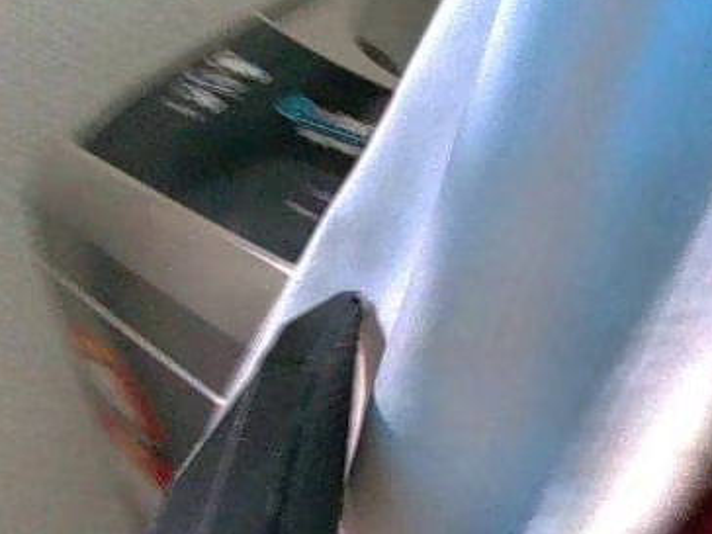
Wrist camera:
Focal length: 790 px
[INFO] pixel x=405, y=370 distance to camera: 9 centimeters
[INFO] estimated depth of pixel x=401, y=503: 9 centimeters
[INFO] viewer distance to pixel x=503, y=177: 8 centimeters
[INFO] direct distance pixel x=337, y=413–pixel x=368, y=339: 1 centimeter
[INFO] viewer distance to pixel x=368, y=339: 9 centimeters
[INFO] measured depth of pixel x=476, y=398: 8 centimeters
